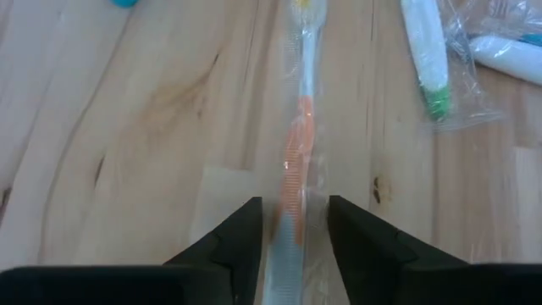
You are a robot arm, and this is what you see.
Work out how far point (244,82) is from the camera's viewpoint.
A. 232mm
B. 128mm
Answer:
B
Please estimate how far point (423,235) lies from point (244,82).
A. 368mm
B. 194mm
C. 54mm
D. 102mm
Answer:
D
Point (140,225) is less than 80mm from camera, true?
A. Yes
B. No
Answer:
B
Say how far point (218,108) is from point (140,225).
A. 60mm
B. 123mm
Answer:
A
